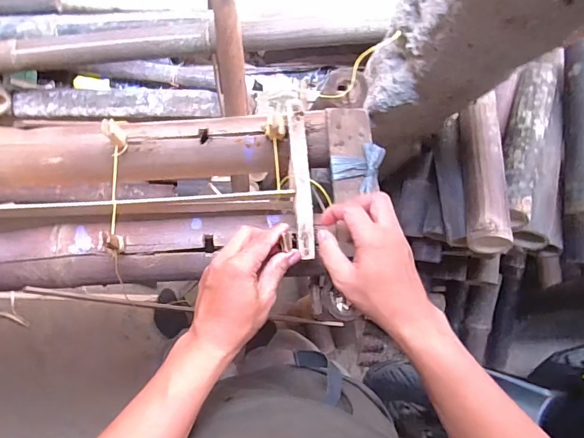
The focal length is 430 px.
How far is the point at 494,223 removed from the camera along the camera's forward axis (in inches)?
26.96

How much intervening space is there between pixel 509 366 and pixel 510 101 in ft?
3.229

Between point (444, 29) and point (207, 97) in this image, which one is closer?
point (444, 29)

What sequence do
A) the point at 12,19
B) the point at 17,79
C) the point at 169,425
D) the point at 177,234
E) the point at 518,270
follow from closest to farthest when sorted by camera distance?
the point at 169,425 → the point at 177,234 → the point at 12,19 → the point at 518,270 → the point at 17,79

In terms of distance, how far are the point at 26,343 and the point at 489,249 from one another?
1432 millimetres

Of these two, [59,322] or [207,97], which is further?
[59,322]

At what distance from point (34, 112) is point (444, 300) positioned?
52.82 inches

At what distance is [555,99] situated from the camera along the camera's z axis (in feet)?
2.857

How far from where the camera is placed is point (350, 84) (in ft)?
1.875

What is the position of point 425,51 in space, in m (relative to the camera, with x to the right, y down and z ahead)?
(0.175, -0.220, 0.575)

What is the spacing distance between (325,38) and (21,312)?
1.260 metres

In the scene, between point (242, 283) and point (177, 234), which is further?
point (177, 234)

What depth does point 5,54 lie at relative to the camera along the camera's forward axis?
961 mm

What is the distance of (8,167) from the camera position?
490 millimetres

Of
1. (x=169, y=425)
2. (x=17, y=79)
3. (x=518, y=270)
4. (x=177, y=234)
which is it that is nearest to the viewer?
(x=169, y=425)

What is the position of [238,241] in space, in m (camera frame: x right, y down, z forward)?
(-0.056, 0.024, 0.445)

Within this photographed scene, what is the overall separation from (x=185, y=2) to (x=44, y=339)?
1.192 m

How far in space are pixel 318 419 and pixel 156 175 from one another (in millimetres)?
326

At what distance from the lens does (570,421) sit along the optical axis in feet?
2.879

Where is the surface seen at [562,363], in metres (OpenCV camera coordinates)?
(0.751, 0.404, 1.197)

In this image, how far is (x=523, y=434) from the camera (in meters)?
0.365

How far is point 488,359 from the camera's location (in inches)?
58.48

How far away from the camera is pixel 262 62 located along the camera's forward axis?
1.744 metres
